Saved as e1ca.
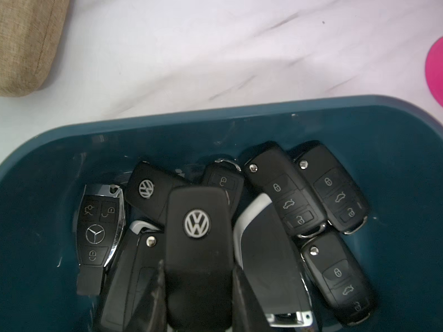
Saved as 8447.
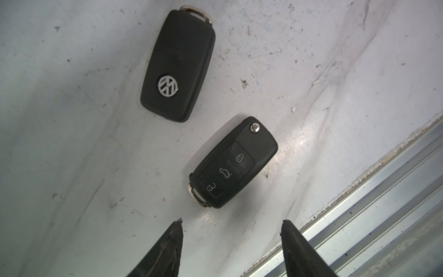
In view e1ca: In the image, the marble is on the left.
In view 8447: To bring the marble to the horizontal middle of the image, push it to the left.
